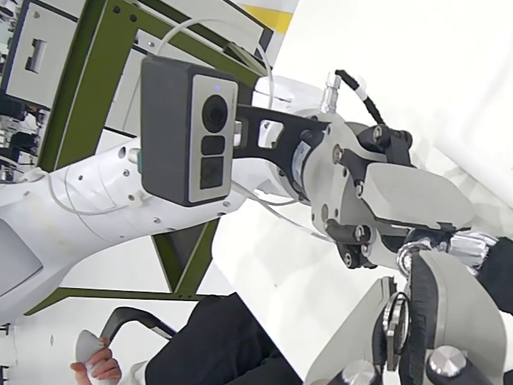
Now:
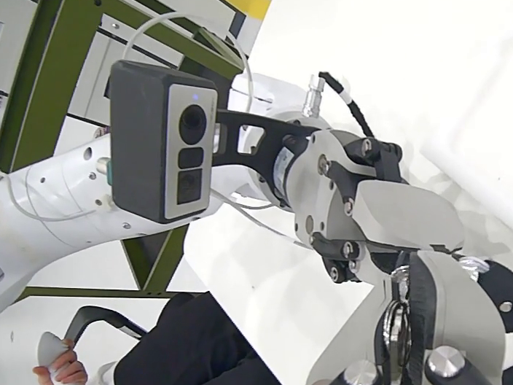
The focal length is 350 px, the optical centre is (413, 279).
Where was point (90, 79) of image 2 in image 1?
[127, 95]
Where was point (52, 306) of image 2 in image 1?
[89, 308]
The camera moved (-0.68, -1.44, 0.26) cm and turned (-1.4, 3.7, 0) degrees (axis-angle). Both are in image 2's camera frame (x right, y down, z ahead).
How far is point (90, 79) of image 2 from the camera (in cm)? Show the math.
In image 1: (127, 95)
Lens distortion: too large to triangulate
Estimated depth ~ 124.2 cm
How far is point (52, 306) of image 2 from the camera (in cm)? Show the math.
In image 1: (89, 308)
Lens distortion: too large to triangulate
Estimated depth ~ 286.9 cm
